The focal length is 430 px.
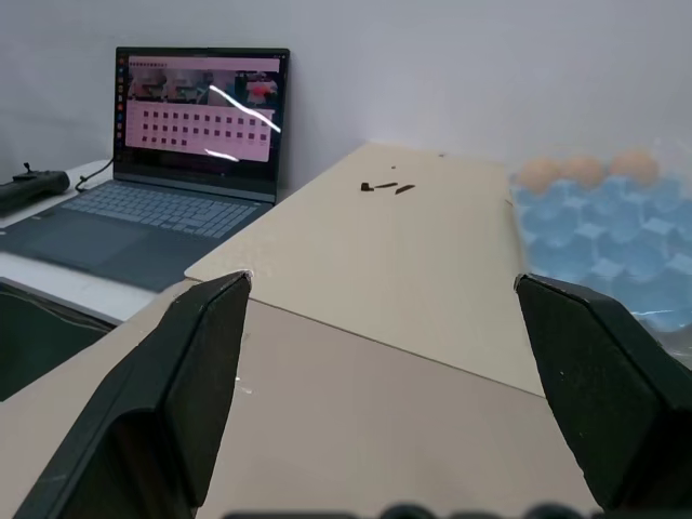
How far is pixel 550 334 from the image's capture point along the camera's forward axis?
0.291 ft

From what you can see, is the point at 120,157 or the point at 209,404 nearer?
the point at 209,404

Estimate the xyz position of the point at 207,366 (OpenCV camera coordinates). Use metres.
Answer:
(-0.024, 0.018, 0.074)

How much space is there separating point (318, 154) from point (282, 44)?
16.8 cm

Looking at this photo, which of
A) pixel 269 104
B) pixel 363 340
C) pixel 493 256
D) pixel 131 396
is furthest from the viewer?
pixel 269 104

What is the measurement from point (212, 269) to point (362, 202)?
0.634 feet

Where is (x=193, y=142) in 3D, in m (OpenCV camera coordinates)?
(-0.247, -0.189, 0.684)

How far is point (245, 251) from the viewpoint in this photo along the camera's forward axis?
0.368 metres

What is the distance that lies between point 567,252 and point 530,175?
14.2 cm

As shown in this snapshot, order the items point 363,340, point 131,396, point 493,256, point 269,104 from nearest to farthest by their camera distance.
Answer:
point 131,396, point 363,340, point 493,256, point 269,104

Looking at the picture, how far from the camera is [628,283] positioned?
10.76 inches

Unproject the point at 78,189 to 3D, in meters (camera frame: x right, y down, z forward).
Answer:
(-0.432, -0.113, 0.681)

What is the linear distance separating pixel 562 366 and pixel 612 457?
0.062ft

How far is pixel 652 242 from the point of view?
0.296 m

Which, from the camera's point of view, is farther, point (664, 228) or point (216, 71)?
point (216, 71)

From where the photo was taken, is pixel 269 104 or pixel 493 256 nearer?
pixel 493 256

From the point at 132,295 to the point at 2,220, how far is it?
0.304 metres

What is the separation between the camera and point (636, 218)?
32.5 cm

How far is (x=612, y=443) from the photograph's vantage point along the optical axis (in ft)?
0.226

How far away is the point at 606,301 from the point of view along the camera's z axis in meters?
0.078

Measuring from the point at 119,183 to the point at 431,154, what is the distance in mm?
499

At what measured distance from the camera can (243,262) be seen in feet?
1.160

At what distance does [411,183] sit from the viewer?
0.526 m
